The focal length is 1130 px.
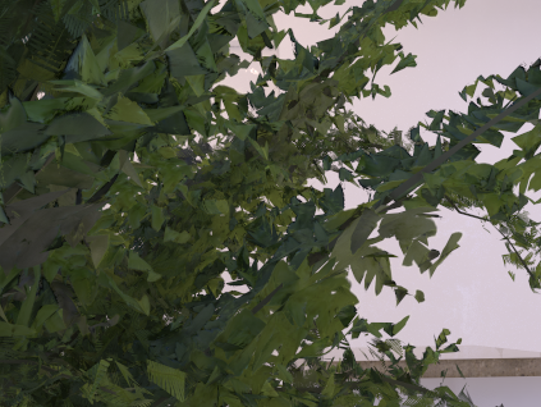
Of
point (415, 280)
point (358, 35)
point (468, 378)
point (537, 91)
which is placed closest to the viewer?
point (537, 91)

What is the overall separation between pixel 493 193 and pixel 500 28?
6.39 m

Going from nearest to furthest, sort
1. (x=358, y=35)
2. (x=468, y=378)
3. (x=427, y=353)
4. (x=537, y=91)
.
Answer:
(x=537, y=91) → (x=427, y=353) → (x=358, y=35) → (x=468, y=378)

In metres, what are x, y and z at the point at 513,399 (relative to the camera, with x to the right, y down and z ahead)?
(0.61, 0.50, 2.90)

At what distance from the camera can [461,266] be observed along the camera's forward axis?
6.26 m

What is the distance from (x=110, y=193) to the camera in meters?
0.21

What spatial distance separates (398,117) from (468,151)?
20.2 ft

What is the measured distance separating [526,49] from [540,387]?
3.78 m

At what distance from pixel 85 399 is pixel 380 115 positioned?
6161 mm

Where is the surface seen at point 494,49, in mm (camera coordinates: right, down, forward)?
(1212, -832, 6388)

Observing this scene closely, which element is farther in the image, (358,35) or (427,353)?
(358,35)

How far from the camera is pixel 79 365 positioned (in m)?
0.23

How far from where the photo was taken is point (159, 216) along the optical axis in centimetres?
21

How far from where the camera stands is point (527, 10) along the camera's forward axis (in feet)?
21.1

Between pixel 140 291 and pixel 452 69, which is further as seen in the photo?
pixel 452 69

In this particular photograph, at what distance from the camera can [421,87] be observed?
6.35 m

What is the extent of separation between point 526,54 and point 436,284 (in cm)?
135

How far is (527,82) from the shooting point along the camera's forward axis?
0.74 feet

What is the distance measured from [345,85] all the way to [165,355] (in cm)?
9

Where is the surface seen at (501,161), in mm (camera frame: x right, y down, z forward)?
(43, -7, 215)

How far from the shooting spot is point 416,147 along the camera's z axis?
228 millimetres

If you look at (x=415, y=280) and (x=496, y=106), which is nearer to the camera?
(x=496, y=106)

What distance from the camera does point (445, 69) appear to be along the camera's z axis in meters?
6.36
